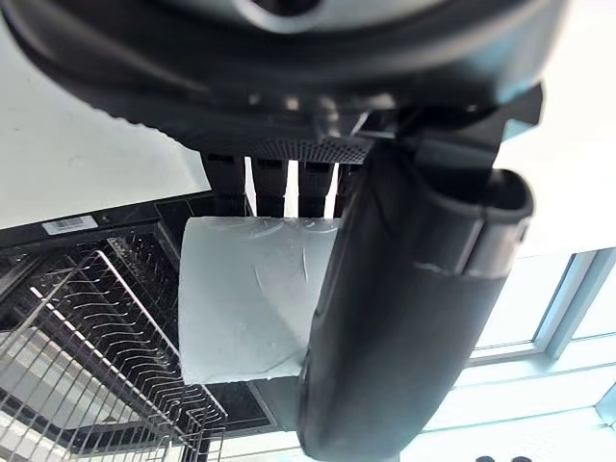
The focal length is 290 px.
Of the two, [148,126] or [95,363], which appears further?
[95,363]

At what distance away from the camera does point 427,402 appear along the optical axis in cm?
6.1

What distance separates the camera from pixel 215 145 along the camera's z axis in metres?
0.077

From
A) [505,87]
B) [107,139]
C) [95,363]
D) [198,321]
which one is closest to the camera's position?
[505,87]

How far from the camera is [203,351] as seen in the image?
9.2 centimetres

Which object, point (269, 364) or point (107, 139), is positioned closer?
point (269, 364)

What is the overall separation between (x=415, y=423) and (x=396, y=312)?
33 millimetres

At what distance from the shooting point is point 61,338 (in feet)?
1.376

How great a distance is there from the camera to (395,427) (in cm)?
6.6

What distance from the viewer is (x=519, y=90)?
4.8cm

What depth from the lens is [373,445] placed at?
0.227ft

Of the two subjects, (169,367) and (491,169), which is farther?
(169,367)

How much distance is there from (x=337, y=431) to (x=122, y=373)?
56.4 cm

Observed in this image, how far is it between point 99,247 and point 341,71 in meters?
0.398

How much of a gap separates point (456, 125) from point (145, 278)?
0.428m

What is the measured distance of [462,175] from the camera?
4.8 centimetres

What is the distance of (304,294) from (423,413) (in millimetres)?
51

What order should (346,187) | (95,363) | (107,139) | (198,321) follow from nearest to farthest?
1. (198,321)
2. (346,187)
3. (107,139)
4. (95,363)

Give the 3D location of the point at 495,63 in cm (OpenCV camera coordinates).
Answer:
(2.6, -2.6, 4.3)

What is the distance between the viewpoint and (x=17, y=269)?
1.118 ft

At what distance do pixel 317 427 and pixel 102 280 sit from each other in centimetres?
41.0

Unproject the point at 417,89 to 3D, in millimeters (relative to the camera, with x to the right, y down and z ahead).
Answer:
(16, -24, 47)

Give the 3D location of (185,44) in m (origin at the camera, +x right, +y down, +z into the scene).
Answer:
(-0.020, -0.029, 0.043)
